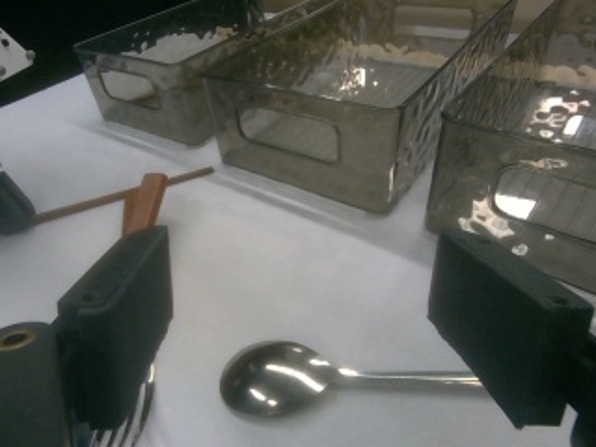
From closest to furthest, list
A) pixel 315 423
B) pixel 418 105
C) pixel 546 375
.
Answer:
pixel 546 375 < pixel 315 423 < pixel 418 105

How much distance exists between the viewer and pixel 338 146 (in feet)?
0.832

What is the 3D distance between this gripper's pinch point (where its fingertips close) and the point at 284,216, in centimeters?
16.8

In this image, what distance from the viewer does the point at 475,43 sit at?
303mm

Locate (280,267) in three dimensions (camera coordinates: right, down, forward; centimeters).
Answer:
(-1.1, 2.7, 24.5)

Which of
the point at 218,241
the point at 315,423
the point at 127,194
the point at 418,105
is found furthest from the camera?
the point at 127,194

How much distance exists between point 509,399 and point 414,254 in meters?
0.171

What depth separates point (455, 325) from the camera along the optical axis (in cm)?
9.5

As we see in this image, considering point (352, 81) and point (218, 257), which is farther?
point (352, 81)

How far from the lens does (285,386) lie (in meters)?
0.187

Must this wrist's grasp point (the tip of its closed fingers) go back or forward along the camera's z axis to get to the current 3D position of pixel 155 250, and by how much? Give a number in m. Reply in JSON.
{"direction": "back", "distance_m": 0.030}

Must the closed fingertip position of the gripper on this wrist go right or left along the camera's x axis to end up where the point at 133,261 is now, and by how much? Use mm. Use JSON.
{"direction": "left", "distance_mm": 31}

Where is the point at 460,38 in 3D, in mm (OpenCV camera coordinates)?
(164, -188, 423)

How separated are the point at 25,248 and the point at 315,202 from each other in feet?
0.688

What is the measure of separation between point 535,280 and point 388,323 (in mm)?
139

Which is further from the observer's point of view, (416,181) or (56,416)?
(416,181)

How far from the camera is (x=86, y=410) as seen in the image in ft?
0.212

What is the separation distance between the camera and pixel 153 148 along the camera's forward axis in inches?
14.45

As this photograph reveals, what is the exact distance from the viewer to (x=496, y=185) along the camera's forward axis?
21.1 cm

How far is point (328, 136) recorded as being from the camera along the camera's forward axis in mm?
355

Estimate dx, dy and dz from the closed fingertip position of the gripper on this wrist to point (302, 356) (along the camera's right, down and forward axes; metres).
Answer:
(0.003, 0.058, 0.085)

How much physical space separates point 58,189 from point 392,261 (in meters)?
0.275

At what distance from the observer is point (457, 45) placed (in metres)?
0.429

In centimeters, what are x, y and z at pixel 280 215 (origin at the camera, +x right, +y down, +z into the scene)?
(-1.3, -0.6, 28.2)

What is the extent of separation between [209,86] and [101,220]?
0.416 feet

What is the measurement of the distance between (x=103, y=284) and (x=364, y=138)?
0.195 metres

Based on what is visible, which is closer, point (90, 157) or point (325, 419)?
point (325, 419)
